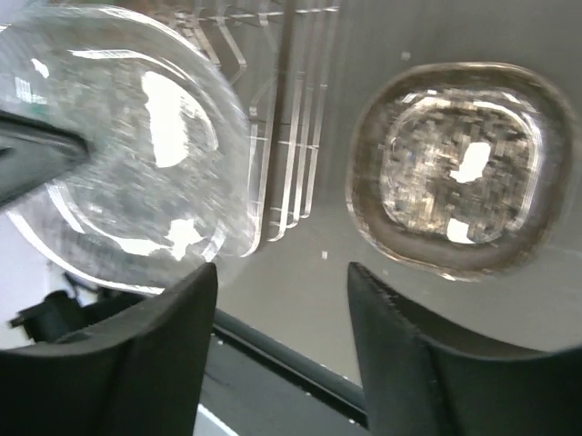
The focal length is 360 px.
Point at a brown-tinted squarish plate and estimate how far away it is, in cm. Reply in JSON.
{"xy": [459, 168], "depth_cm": 25.8}
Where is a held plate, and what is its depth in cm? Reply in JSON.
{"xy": [127, 154], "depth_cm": 17.0}
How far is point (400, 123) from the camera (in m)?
0.28
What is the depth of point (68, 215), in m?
0.18
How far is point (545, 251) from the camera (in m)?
0.24
